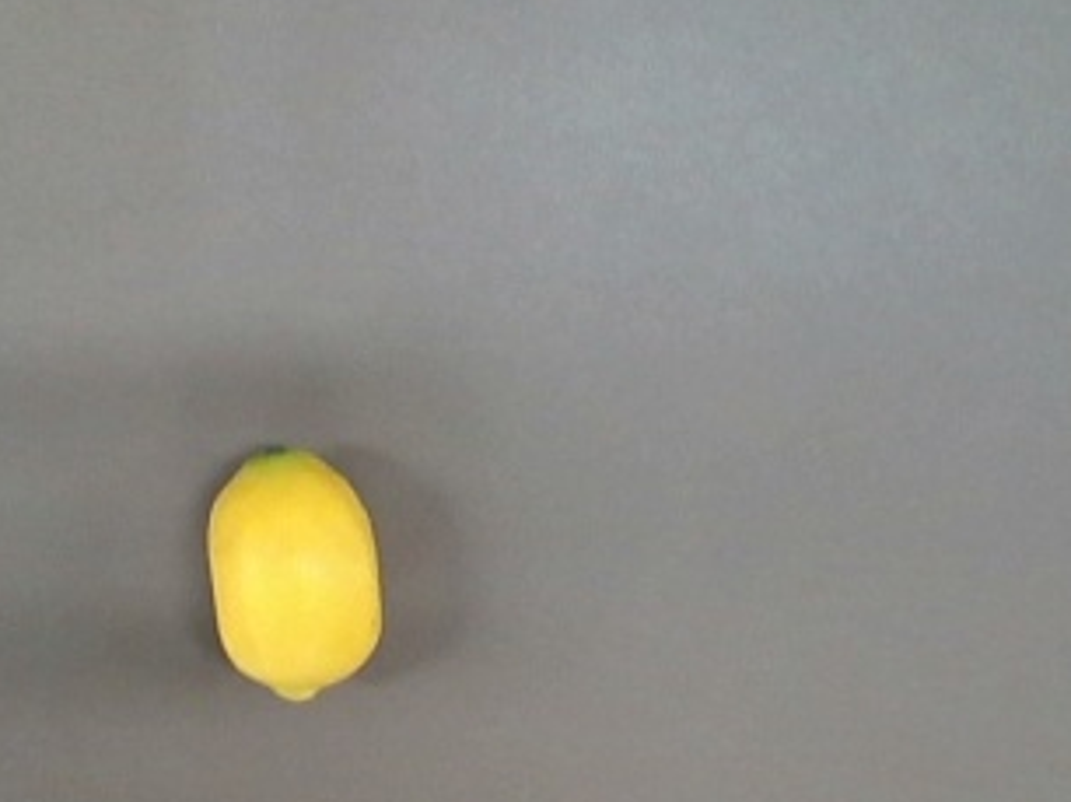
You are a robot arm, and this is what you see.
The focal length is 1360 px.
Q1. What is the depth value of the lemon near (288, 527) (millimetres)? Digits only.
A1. 471

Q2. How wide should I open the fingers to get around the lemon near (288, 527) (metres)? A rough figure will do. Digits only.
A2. 0.06

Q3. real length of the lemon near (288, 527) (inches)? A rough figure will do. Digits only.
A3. 4

